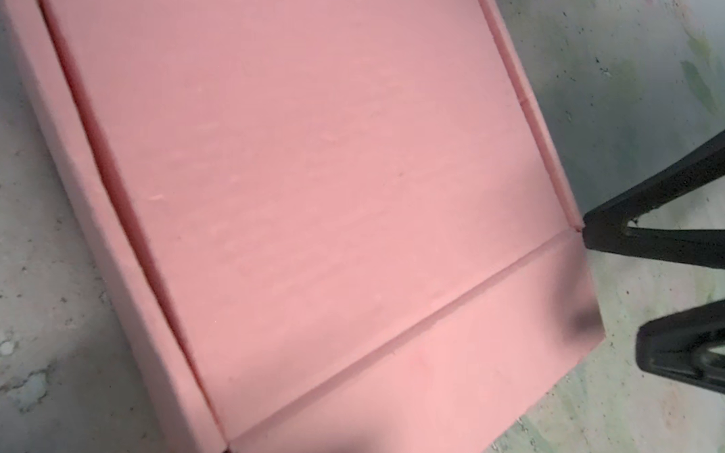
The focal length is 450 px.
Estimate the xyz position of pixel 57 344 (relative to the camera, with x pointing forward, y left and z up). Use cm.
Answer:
(11.0, 8.1, -2.9)

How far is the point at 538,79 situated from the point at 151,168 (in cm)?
23.3

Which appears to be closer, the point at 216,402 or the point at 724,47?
the point at 216,402

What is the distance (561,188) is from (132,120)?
14.8 centimetres

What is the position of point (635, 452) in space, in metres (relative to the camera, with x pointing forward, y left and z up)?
(0.238, -0.135, -0.107)

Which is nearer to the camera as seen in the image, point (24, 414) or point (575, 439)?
point (24, 414)

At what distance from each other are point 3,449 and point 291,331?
0.249ft

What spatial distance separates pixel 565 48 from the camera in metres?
0.295

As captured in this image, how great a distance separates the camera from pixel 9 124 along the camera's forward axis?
11.7 cm

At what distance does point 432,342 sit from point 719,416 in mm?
267

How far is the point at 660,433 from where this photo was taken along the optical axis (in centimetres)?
25.4

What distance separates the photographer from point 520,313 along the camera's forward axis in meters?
0.151

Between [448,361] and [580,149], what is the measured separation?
7.58 inches

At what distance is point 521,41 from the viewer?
0.270 m

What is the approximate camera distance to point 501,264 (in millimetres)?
151

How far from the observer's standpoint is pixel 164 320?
0.088 meters

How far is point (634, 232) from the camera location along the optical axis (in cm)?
19.9

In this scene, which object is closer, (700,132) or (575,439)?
(575,439)

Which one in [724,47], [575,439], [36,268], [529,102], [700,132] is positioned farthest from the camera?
[724,47]

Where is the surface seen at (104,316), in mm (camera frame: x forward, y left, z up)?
(118, 73, -24)

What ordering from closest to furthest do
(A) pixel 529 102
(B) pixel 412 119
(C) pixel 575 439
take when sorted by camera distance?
1. (B) pixel 412 119
2. (A) pixel 529 102
3. (C) pixel 575 439

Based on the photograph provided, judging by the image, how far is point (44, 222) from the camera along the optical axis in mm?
116

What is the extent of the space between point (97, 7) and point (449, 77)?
4.20 inches
